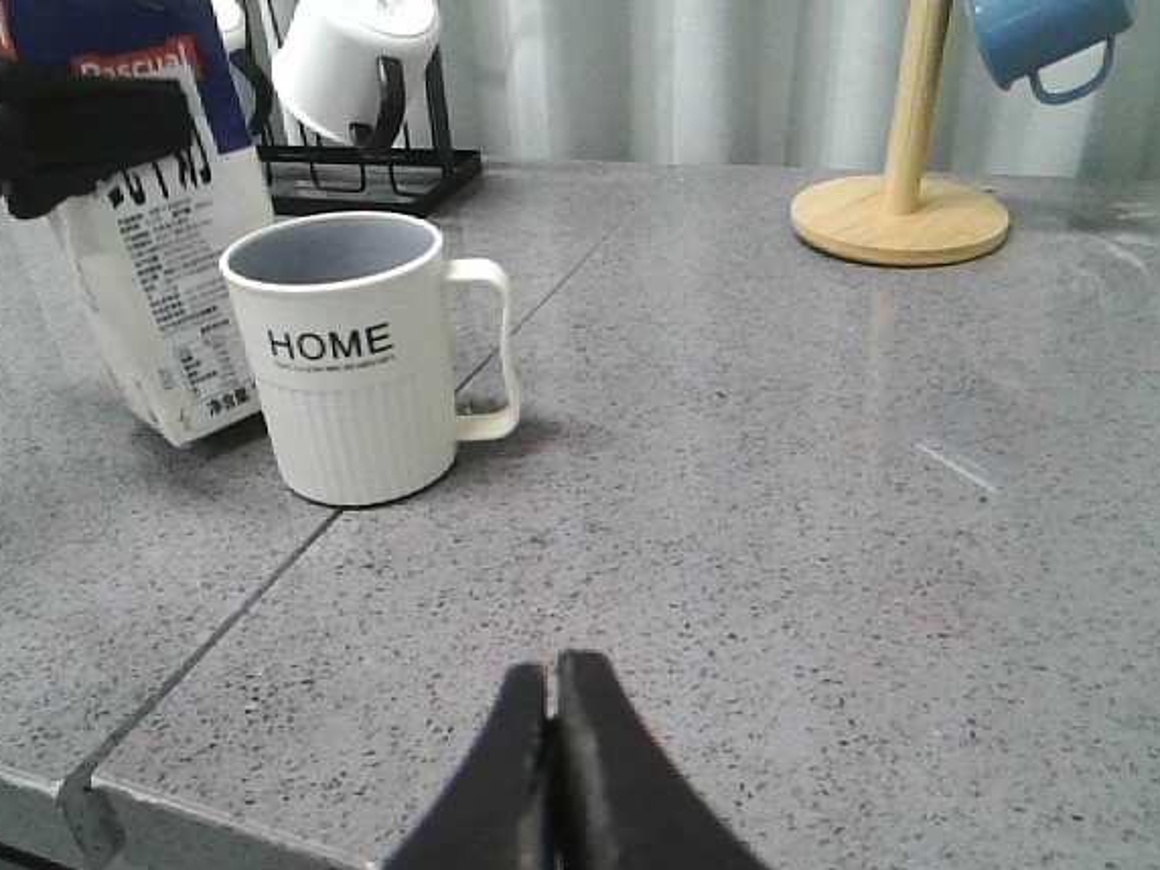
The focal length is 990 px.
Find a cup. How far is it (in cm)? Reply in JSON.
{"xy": [335, 293], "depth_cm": 33.7}
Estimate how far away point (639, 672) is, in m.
0.304
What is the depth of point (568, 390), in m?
0.467
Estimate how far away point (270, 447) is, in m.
0.439
